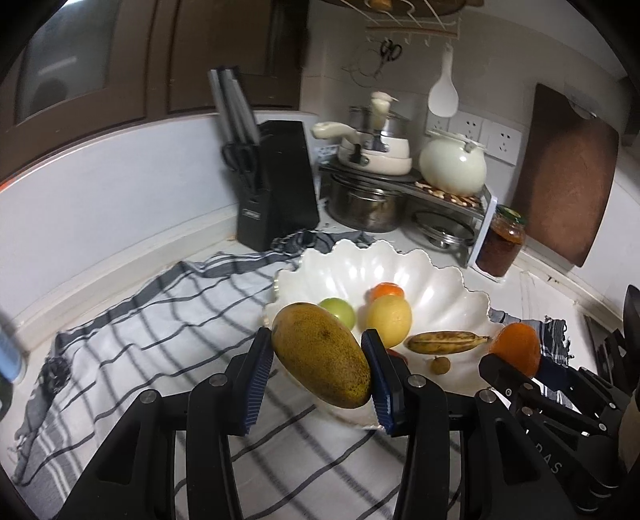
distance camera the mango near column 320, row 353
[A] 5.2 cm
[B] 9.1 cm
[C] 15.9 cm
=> B
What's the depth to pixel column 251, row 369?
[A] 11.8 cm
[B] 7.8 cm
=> B
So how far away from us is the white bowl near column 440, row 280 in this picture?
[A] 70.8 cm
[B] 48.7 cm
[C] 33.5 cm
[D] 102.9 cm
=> C
